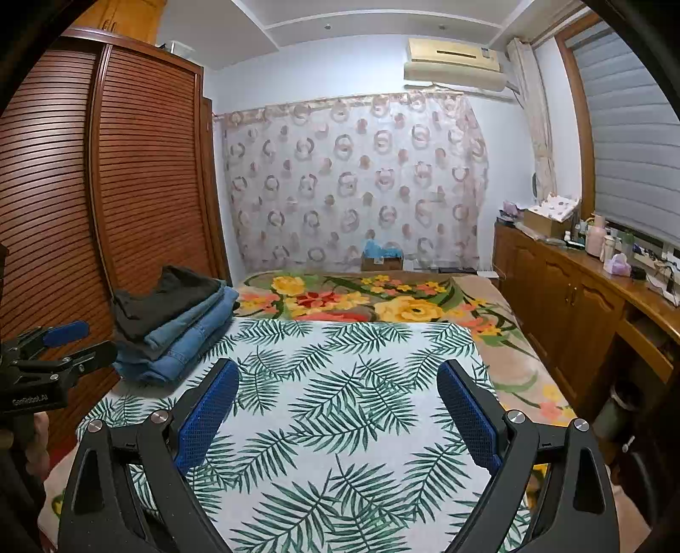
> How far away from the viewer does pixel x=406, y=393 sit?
0.390 m
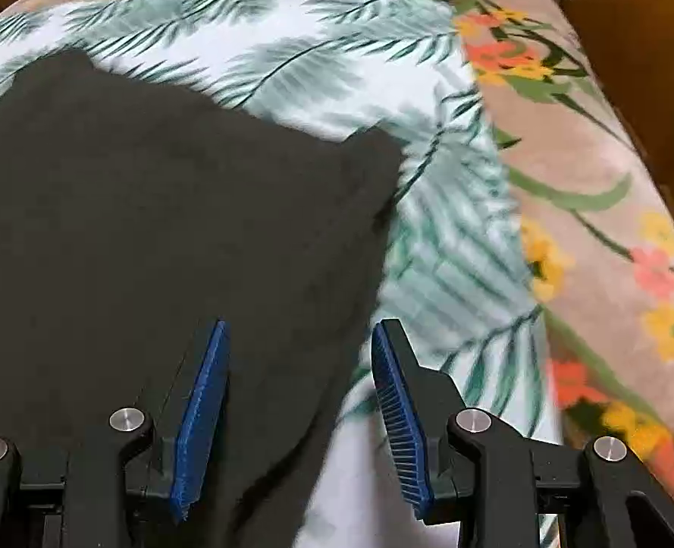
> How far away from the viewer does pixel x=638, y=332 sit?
0.453 m
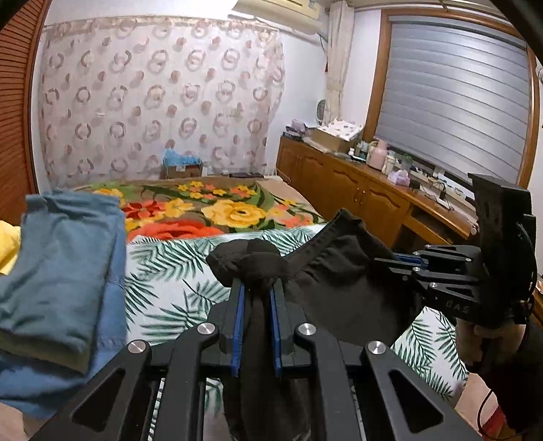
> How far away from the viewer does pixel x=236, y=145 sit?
1.958 m
